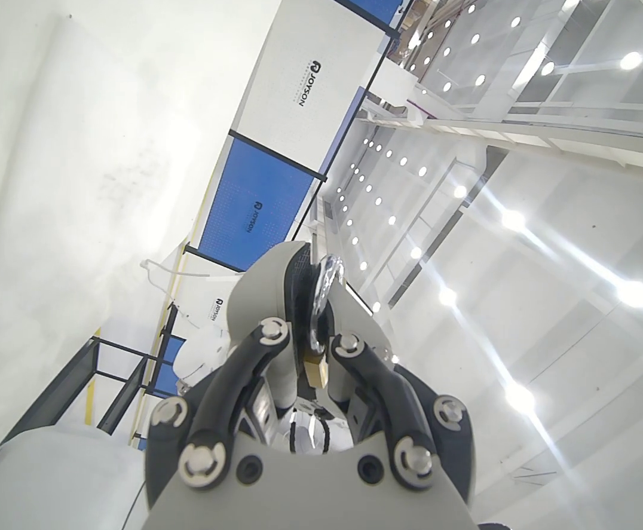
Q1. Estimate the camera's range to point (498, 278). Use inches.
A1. approximately 251.2 in

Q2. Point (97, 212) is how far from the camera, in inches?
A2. approximately 9.7 in

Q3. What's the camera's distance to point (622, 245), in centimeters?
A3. approximately 444.7 cm

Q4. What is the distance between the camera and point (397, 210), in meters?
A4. approximately 9.955 m

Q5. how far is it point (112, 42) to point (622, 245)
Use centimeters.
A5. approximately 665.0 cm

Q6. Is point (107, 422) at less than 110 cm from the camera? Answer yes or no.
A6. no

